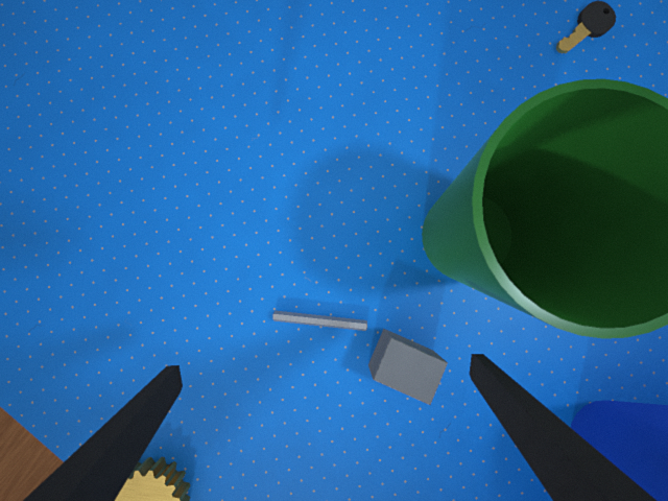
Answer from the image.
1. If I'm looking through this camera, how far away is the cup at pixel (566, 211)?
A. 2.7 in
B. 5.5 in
B
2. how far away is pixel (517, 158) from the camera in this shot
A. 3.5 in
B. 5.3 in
B
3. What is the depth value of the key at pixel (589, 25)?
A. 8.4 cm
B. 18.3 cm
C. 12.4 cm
B
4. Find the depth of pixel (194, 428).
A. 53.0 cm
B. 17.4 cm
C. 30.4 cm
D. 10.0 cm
B
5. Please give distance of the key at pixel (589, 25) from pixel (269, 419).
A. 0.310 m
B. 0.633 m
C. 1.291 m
A
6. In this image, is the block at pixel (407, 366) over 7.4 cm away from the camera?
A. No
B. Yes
B
